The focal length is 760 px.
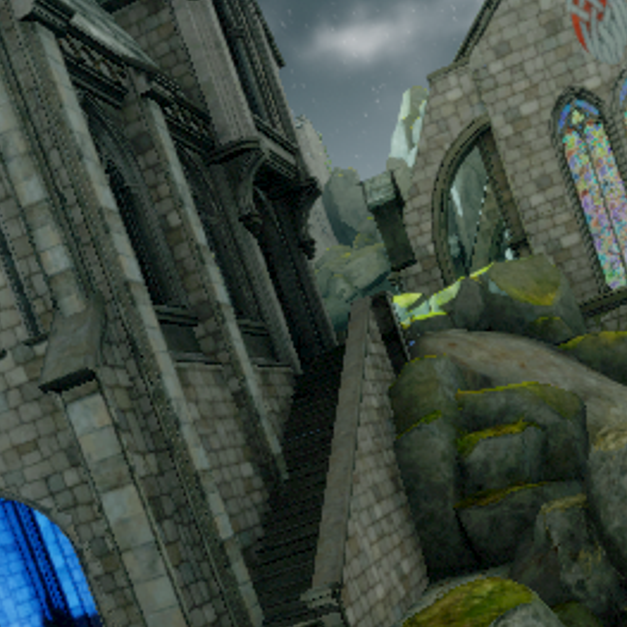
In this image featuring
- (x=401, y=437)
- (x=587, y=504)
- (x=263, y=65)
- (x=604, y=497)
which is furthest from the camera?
(x=263, y=65)

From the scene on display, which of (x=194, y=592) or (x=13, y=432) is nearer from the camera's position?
(x=194, y=592)

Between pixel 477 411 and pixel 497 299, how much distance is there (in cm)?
664

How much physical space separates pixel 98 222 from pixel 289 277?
10.1 metres

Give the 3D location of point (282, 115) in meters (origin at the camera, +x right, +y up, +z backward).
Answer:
(-0.65, 5.56, -25.03)

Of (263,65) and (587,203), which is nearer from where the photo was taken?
(263,65)

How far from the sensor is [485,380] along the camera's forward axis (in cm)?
1954

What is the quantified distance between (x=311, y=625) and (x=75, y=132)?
9.36 metres

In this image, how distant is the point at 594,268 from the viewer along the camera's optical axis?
2603 cm

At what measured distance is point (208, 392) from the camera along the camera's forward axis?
52.8 feet

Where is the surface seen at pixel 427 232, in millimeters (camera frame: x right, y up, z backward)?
(4202, 2763, -28282)

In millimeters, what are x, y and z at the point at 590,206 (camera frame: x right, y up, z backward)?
(19880, 7652, -54863)

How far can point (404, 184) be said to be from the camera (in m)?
53.1

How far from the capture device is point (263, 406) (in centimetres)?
1722

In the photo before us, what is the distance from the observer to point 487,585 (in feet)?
35.0

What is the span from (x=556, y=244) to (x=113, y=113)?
595 inches

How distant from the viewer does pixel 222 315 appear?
1733 cm

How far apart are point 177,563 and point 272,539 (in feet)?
9.37

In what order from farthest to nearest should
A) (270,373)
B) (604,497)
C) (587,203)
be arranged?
(587,203), (270,373), (604,497)

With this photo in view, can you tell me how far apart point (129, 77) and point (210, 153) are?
325 centimetres

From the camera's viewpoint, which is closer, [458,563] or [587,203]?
[458,563]

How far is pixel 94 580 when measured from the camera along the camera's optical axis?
14.3m

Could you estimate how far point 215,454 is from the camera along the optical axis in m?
15.3
